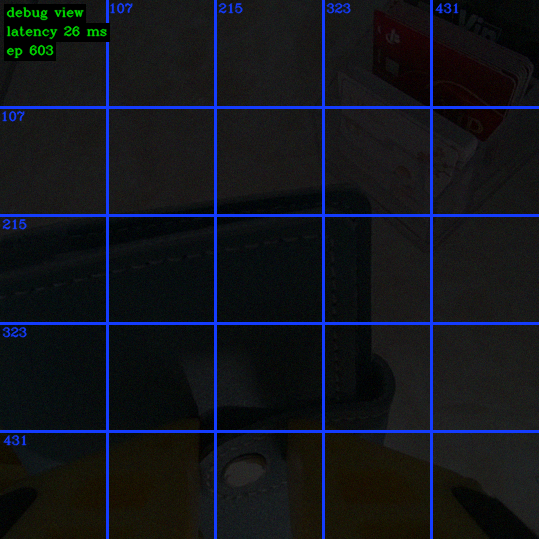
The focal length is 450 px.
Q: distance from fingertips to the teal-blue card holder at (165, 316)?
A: The straight-line distance between the gripper tips and the teal-blue card holder at (165, 316) is 4 centimetres.
